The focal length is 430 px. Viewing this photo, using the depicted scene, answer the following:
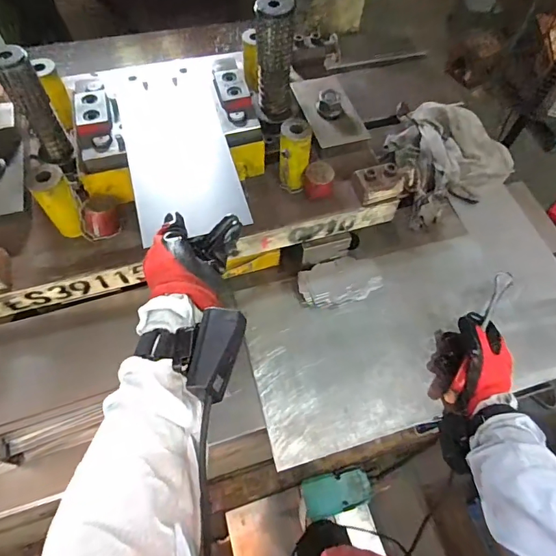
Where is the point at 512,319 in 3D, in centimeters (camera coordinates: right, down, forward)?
(37.2, 6.3, 67.2)

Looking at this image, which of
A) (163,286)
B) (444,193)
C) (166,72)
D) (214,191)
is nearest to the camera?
(163,286)

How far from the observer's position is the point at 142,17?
6.715 ft

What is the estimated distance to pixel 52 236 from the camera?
567 millimetres

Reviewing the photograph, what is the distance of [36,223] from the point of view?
0.575m

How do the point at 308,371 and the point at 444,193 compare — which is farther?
the point at 444,193

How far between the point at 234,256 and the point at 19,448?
348mm

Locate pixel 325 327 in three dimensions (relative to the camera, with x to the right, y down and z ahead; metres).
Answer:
(0.072, 0.070, 0.648)

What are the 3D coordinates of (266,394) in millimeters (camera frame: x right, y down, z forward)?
(-13, 157, 608)

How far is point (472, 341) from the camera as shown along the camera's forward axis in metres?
0.567

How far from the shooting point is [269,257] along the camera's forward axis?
0.673 metres

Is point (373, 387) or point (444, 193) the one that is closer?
point (373, 387)

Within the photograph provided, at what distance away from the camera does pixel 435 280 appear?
2.301 ft

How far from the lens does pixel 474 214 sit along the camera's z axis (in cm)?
76.1

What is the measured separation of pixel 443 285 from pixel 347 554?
47.4 cm

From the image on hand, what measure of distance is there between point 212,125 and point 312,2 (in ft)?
1.976

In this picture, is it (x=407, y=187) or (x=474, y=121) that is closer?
(x=407, y=187)

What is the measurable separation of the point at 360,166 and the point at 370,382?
0.318 meters

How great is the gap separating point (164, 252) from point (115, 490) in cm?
20.3

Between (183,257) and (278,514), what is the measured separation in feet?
3.716

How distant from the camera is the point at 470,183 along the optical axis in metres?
0.771

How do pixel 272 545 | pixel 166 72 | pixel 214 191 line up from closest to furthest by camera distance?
1. pixel 214 191
2. pixel 166 72
3. pixel 272 545

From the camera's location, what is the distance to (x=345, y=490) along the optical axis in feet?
4.019
